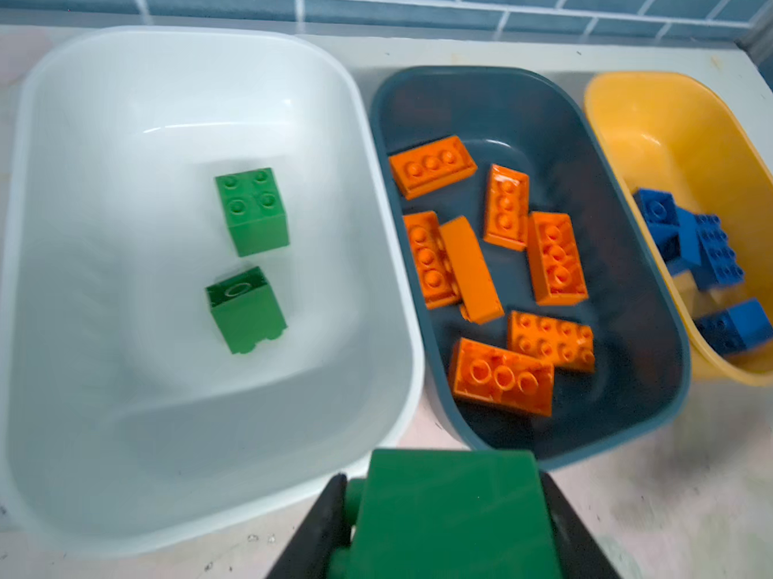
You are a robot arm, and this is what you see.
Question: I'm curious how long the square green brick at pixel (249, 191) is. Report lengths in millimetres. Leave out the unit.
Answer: 46

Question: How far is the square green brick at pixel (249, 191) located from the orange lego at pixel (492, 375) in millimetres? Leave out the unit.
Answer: 177

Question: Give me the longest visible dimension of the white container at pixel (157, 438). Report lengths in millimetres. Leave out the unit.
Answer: 244

